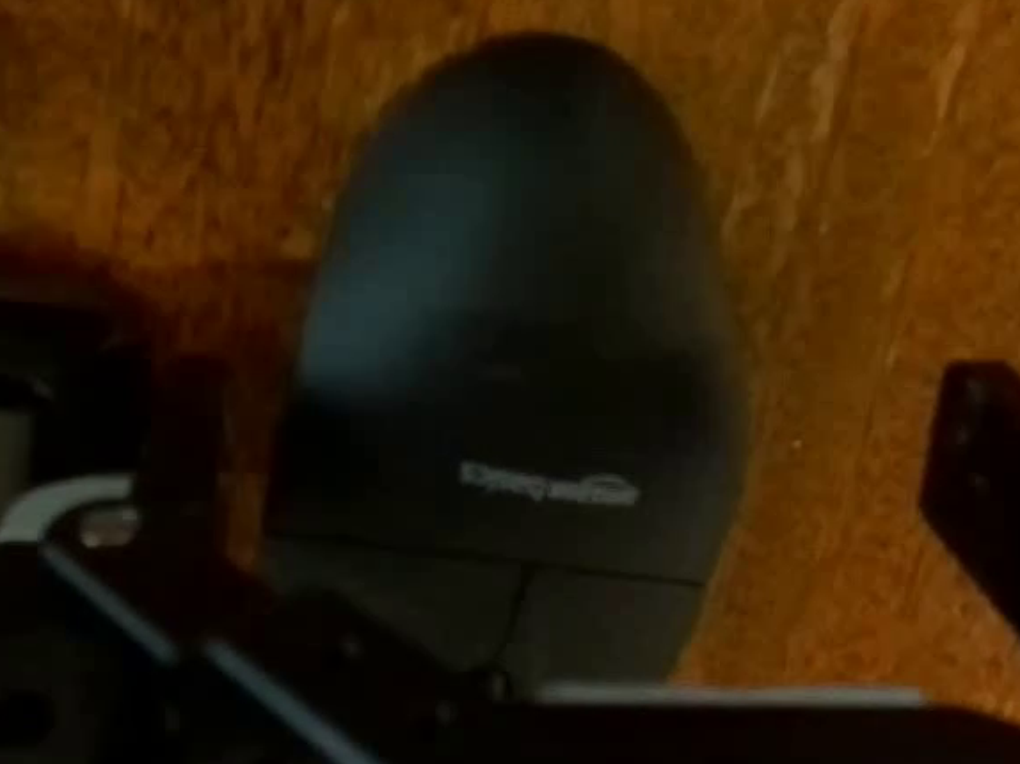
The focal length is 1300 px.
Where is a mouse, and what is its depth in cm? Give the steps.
Location: (509, 331)
Edges: (304, 307), (745, 411)
Apparent span = sqrt((745 - 304)^2 + (411 - 307)^2) = 453 px
True span: about 5.7 cm
Distance from the camera = focal length * true span / apparent span = 1300 * 5.7 / 453 = 16.4 cm
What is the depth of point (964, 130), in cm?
18.3
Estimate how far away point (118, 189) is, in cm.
16.7
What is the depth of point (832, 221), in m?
0.183
